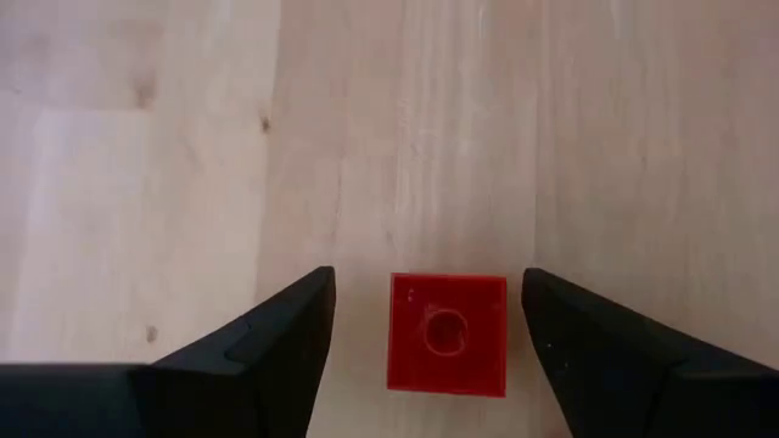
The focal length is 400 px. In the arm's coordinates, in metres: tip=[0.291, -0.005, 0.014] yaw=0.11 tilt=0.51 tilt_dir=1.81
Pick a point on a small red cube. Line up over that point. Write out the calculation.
Small red cube: at (447, 337)
Where the gripper would land: (429, 291)
Offset right in the picture ≈ 0.005 m
Offset up in the picture ≈ -0.013 m
Picture right, in the arm's axes = (cos(yaw), sin(yaw)) = (cos(0.11), sin(0.11)) = (0.994, 0.110)
Picture up, in the arm's axes = (-sin(yaw), cos(yaw)) = (-0.110, 0.994)
Move = offset right × picture right + offset up × picture up = 0.005 × (0.994, 0.110) + (-0.013) × (-0.110, 0.994) = (0.006, -0.012) m
Target = tip + move = (0.291, -0.005) + (0.006, -0.012) = (0.297, -0.017) m
Length of the move = √(0.006² + (-0.012)²) = 0.013 m
Lined up to begin with (within 0.02 m)? 0.013 < 0.02, so yes
